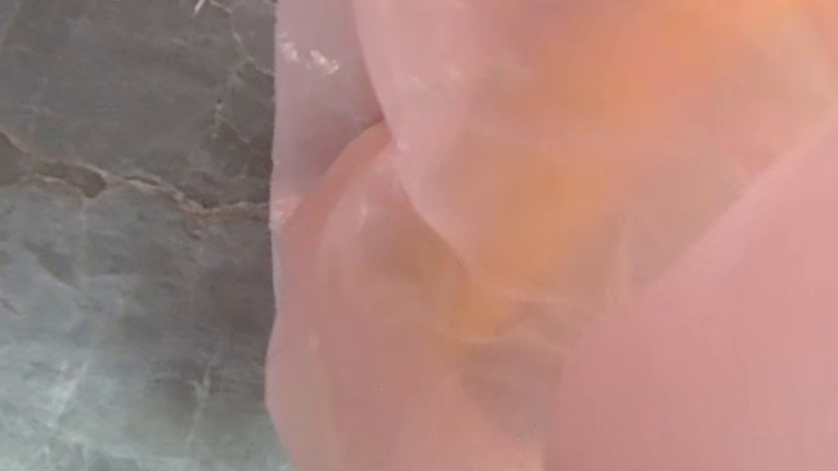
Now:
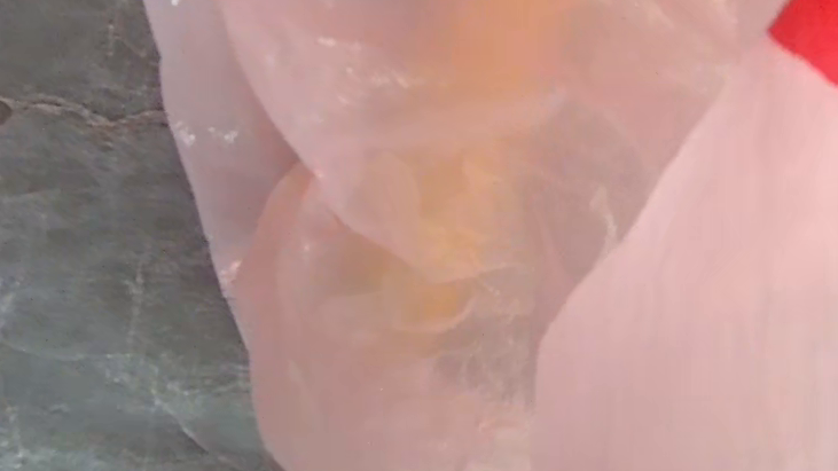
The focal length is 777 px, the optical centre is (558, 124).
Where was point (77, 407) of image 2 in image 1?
out of view
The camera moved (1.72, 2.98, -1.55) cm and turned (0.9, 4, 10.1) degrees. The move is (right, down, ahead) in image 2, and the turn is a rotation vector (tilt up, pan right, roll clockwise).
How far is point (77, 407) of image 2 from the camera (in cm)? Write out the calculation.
Match in image 1: out of view, so can't triangulate
Depth by eye ≈ 14.9 cm
